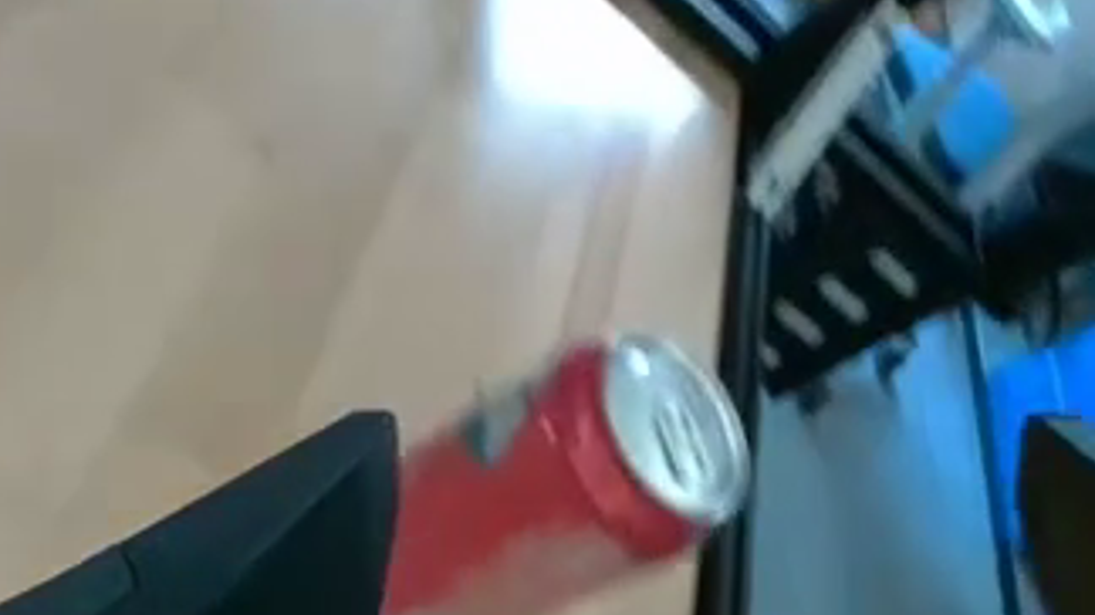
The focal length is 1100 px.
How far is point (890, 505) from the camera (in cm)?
224.6
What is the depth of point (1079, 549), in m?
0.094
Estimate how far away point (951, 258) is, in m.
0.789
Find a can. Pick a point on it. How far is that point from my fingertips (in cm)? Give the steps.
Where the fingertips would meet: at (706, 456), depth ≈ 11.0 cm
Can: at (576, 478), depth ≈ 28.1 cm
Forward = object depth - fingertip depth = 28.1 - 11.0 = 17.1 cm
Right of the fingertips ≈ -1.7 cm
Down from the fingertips ≈ 3.6 cm
Straight-line distance = √(forward² + right² + down²) = √(17.1² + (-1.7)² + 3.6²) = 17.6 cm
